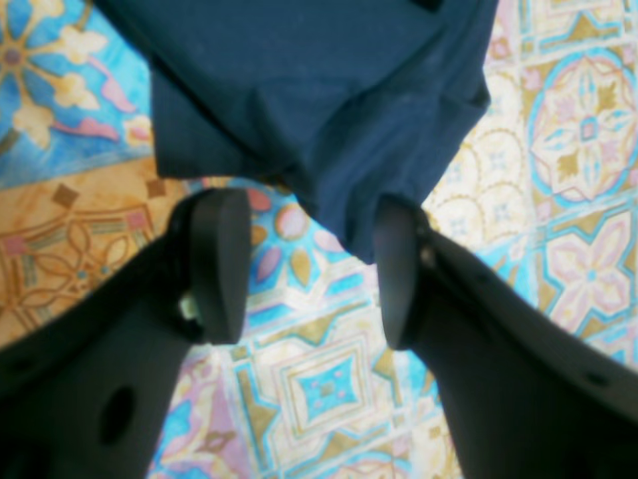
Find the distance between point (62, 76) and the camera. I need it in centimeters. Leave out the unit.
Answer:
13.1
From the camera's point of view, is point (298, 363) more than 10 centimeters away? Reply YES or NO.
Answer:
YES
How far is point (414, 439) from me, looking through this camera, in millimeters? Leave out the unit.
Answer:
212
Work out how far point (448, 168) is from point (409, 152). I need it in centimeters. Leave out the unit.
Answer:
2.8
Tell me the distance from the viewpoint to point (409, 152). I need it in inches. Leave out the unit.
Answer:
7.0
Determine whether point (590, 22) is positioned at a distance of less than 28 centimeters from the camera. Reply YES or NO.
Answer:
YES
